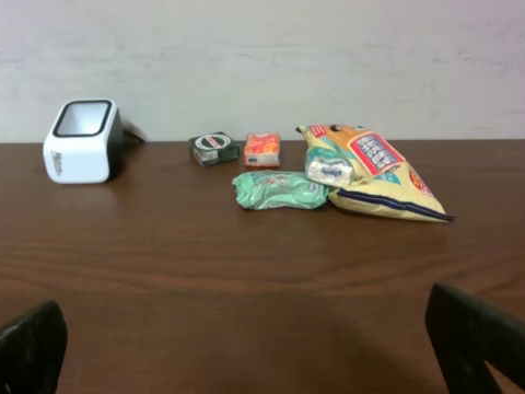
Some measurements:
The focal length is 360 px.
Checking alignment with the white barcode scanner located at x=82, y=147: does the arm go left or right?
Left.

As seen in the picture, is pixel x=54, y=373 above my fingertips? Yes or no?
No.

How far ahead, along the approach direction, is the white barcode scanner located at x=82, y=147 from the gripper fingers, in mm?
About 377 millimetres, forward only.

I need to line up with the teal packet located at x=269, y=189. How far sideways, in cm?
3.7 centimetres right, approximately.

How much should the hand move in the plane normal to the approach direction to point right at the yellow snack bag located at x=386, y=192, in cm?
To line the gripper up with the yellow snack bag located at x=386, y=192 in its own frame, it should move 15.9 centimetres right and 8.2 centimetres down.

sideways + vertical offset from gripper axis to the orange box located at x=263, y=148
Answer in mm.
To line the gripper up with the orange box located at x=263, y=148 in its own frame, it should move 35 millimetres right and 77 millimetres down.

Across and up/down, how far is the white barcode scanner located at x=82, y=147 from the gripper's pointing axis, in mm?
The gripper should go 205 millimetres left and 64 millimetres down.

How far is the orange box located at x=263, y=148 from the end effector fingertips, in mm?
Looks like 423 millimetres.

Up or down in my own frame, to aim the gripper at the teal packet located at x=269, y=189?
In the gripper's own frame, pointing straight at the teal packet located at x=269, y=189 requires the gripper to move down.

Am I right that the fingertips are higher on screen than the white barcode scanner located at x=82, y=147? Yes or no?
No.

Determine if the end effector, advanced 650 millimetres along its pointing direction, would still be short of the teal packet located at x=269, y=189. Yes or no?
No

